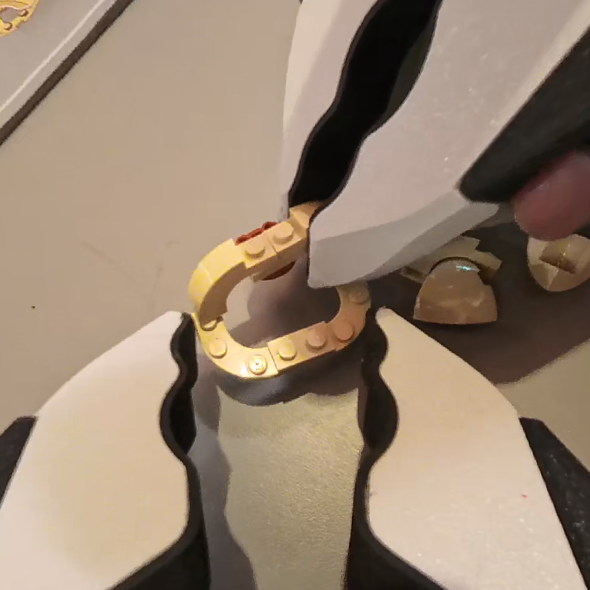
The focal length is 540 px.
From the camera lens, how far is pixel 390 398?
0.312 ft

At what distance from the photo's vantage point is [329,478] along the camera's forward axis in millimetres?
141

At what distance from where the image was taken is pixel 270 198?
0.591 feet

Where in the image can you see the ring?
(278, 331)

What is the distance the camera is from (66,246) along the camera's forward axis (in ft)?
0.59

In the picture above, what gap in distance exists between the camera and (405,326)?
4.64 inches

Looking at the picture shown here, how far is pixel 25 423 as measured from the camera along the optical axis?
87 millimetres

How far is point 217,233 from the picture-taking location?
0.18 meters

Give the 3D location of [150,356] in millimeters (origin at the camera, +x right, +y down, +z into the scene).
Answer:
(-29, 13, 106)

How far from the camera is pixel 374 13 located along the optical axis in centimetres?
11.4

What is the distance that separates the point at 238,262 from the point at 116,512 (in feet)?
0.23

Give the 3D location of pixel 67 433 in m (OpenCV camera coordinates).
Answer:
(-0.037, 0.023, 0.084)
